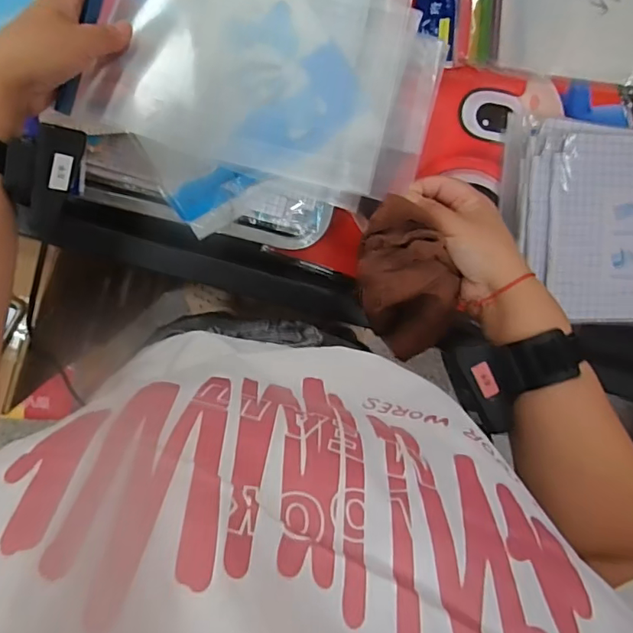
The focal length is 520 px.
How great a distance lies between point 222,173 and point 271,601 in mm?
348

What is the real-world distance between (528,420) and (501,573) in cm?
21.6

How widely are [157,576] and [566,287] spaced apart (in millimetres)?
469

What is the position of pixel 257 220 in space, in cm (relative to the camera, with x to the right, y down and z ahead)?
(-5.4, -8.9, 45.8)

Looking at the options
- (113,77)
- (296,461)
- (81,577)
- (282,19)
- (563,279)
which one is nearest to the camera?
(81,577)

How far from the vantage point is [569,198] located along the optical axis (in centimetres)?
50.1

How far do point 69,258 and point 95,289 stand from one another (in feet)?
0.19

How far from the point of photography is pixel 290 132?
44.5 centimetres

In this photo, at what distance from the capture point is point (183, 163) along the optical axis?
43.4 centimetres

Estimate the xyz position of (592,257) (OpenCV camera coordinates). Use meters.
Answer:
(0.275, -0.063, 0.521)

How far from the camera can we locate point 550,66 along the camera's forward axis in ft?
1.67

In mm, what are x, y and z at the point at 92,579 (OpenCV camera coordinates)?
(-67, 77, 165)

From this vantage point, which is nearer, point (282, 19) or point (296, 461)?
point (296, 461)

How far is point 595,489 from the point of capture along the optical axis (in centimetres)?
36.2

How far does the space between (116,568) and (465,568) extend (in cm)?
11.9

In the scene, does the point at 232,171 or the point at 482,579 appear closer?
the point at 482,579

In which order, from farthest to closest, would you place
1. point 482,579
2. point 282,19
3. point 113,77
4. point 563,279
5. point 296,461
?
point 563,279 → point 282,19 → point 113,77 → point 296,461 → point 482,579

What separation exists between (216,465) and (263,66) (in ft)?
1.19

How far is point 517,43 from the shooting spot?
19.74 inches

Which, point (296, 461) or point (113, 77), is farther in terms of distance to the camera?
point (113, 77)

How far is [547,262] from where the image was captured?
51.2 cm

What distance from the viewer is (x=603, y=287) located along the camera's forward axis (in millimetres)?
525

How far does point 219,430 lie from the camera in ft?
0.71
